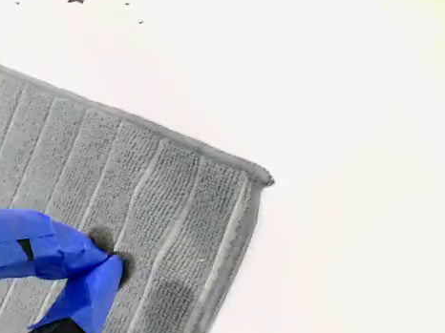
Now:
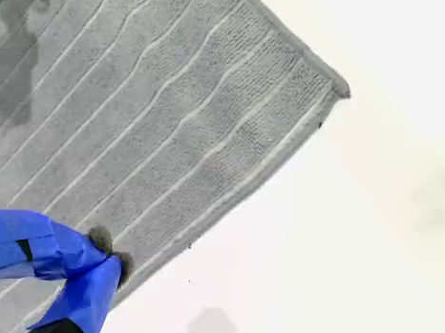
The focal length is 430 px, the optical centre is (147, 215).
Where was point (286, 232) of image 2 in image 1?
out of view
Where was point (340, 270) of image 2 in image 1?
out of view
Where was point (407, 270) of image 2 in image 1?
out of view
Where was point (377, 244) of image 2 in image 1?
out of view
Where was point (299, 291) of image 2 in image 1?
out of view
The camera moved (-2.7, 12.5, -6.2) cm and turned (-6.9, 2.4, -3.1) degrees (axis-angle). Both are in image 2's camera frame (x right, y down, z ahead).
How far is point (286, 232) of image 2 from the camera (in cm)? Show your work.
Match in image 1: out of view, so can't triangulate
Depth ≈ 20.4 cm
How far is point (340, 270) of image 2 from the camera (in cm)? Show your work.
Match in image 1: out of view, so can't triangulate
Depth ≈ 19.5 cm
